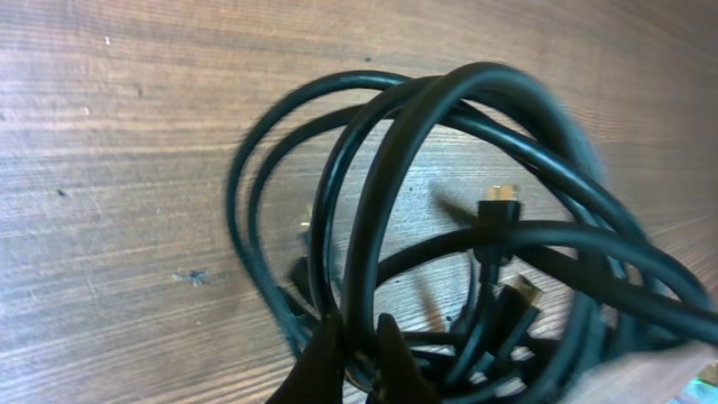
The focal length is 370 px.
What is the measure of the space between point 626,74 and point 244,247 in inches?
17.84

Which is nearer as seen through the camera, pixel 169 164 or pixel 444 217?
pixel 169 164

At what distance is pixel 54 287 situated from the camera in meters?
0.157

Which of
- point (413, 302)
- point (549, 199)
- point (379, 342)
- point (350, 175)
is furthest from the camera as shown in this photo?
point (549, 199)

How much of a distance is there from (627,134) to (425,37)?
31.7 centimetres

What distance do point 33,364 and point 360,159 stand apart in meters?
0.188

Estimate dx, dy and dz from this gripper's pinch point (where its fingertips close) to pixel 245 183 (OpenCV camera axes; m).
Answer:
(-0.061, -0.044, 0.102)

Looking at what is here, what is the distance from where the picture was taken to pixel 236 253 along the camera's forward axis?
19.7 cm

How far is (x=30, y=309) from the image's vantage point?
15.3 centimetres

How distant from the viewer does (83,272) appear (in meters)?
0.162

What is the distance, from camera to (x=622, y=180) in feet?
1.388

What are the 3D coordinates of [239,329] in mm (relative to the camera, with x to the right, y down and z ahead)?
(-67, 70, 201)

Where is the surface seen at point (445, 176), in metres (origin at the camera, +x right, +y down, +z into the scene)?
(0.065, -0.020, 0.274)

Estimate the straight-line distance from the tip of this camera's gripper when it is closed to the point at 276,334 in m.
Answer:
0.134

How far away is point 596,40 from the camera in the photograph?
36.9 centimetres

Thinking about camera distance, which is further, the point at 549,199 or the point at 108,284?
the point at 549,199

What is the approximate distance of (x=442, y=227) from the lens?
0.276 m

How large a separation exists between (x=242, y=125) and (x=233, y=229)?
0.183 ft

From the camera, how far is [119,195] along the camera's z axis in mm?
167

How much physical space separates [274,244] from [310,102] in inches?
3.32

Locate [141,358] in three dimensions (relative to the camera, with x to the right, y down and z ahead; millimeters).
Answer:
(-107, 76, 177)

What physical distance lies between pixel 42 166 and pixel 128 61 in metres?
0.058

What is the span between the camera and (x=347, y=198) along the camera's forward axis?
0.754ft

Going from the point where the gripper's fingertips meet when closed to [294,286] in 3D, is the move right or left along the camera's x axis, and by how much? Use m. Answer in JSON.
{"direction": "left", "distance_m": 0.038}

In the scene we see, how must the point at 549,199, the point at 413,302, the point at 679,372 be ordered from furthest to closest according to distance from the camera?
the point at 679,372, the point at 549,199, the point at 413,302

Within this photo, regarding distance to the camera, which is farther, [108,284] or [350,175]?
[350,175]

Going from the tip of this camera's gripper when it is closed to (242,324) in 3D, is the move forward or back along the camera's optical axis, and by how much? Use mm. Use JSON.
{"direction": "forward", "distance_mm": 107}
